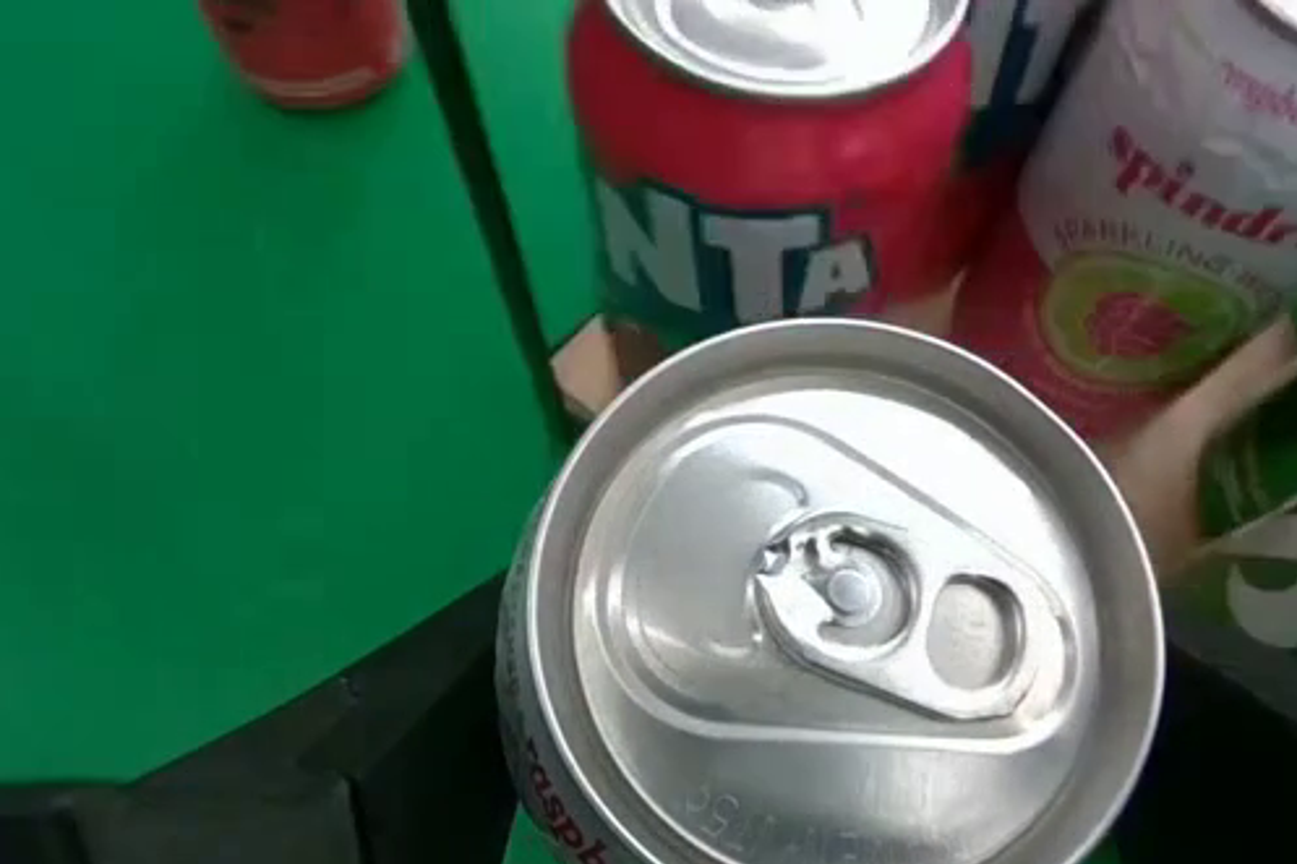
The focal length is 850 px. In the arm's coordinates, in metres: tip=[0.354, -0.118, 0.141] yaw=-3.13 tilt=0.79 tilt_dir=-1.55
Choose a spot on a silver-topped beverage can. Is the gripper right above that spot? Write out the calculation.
Silver-topped beverage can: at (836, 627)
Spot straight below the gripper: (818, 612)
Gap right in the image ≈ -0.002 m
Gap up in the image ≈ -0.011 m
Image right, in the arm's axes = (cos(yaw), sin(yaw)) = (cos(-3.13), sin(-3.13)) = (-1.000, -0.012)
Image up, in the arm's axes = (-sin(yaw), cos(yaw)) = (0.012, -1.000)
Move = gap right × image right + gap up × image up = -0.002 × (-1.000, -0.012) + (-0.011) × (0.012, -1.000) = (0.002, 0.011) m
Target = tip + move = (0.354, -0.118) + (0.002, 0.011) = (0.356, -0.107) m
Distance to move = √(0.002² + 0.011²) = 0.011 m
Lined up (within 0.02 m)? 0.011 < 0.02, so yes
